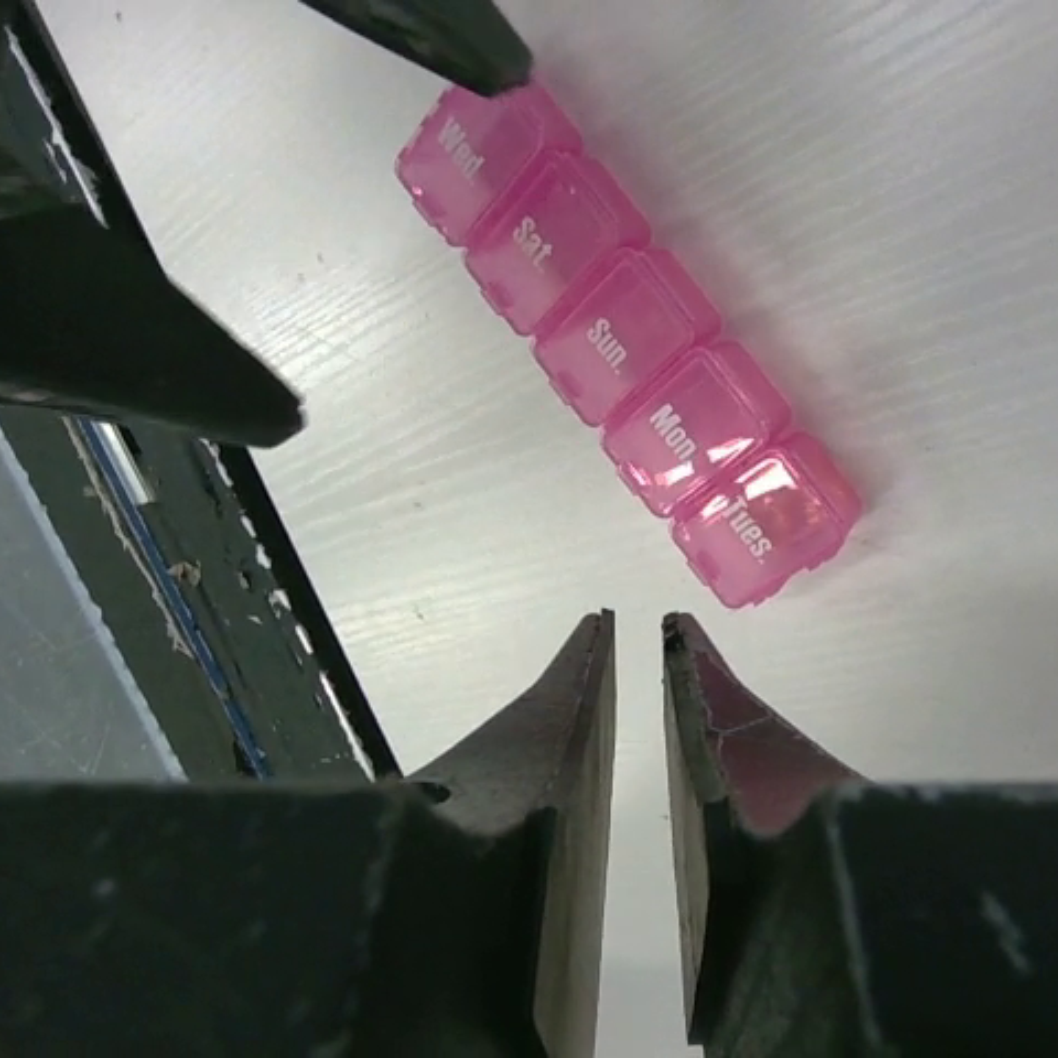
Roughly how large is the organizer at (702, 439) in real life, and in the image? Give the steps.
True span ≈ 14.0 cm
Opposite edges: (441, 100), (806, 570)
Span in the image = sqrt((806 - 441)^2 + (570 - 100)^2) = 595 px
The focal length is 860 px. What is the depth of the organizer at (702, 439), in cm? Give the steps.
Depth = focal length * true span / span in the image = 860 * 14.0 / 595 = 20.2 cm
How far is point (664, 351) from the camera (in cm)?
19.8
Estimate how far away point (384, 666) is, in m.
0.308
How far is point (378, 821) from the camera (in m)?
0.034
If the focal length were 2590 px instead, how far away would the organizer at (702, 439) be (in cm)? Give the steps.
Depth = focal length * true span / span in the image = 2590 * 14.0 / 595 = 60.9 cm
